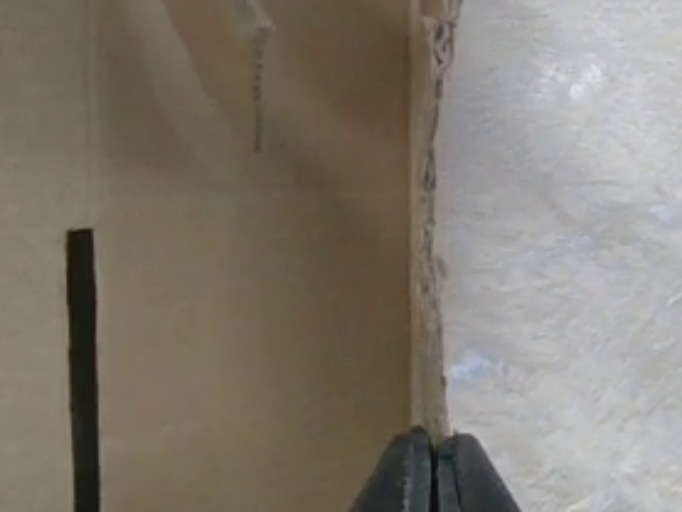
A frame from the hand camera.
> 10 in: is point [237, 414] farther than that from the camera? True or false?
false
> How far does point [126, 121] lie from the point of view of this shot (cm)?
roughly 19.6 cm
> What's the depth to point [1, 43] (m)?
roughly 0.191 m
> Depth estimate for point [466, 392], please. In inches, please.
roughly 8.3 in
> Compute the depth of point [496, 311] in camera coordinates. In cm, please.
roughly 21.0 cm
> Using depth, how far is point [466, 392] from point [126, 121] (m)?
roughly 0.082 m
